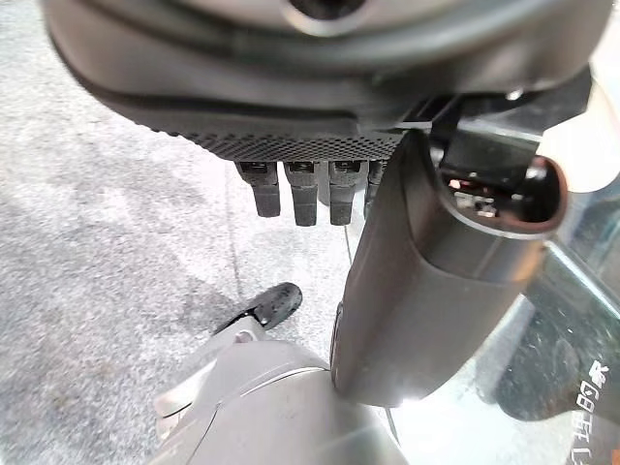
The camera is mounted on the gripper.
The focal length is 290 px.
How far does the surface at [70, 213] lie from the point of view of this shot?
It's 54 cm away.
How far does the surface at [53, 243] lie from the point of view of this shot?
It's 52 cm away.
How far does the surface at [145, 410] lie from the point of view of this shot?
It's 49 cm away.
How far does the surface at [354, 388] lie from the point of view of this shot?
It's 9 cm away.
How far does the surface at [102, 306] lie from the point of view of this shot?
It's 52 cm away.
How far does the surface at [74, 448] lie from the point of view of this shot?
It's 46 cm away.
